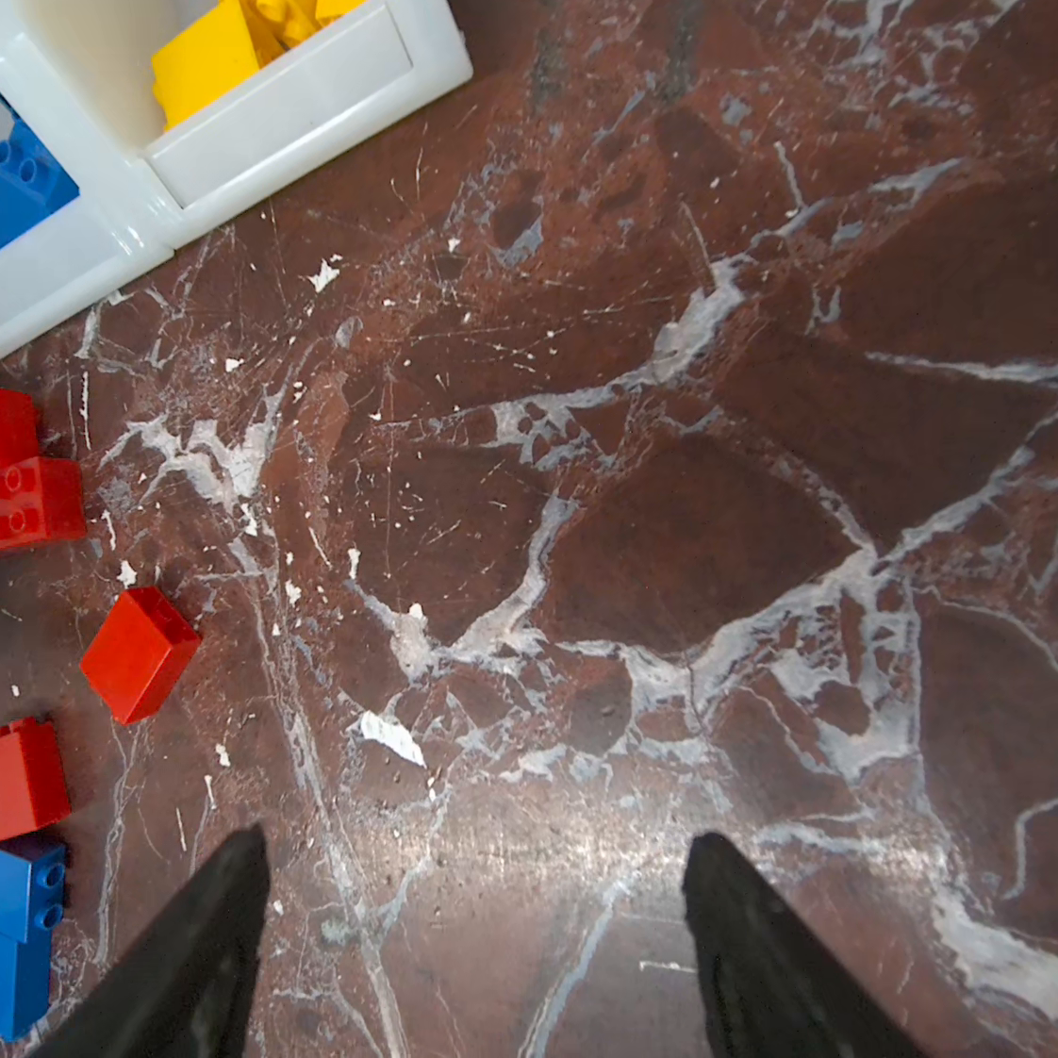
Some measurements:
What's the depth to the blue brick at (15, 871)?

263 millimetres

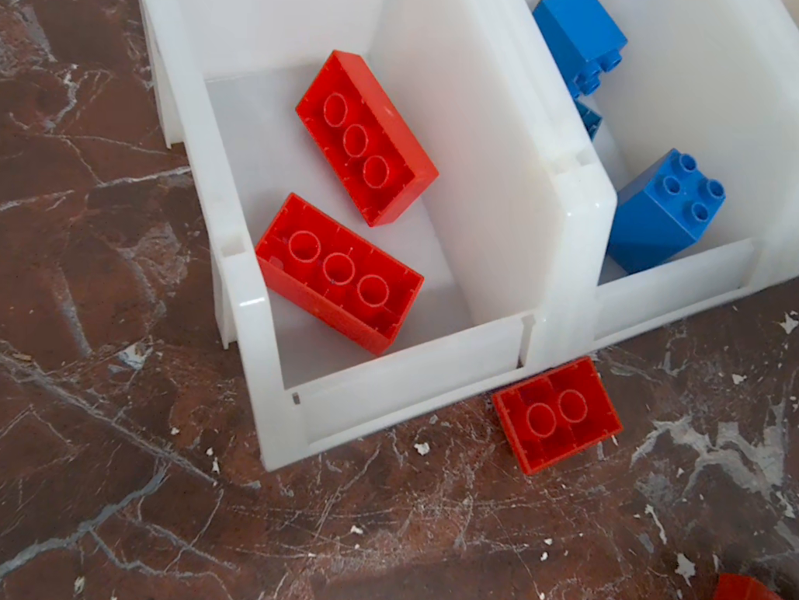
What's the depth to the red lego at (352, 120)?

229 millimetres

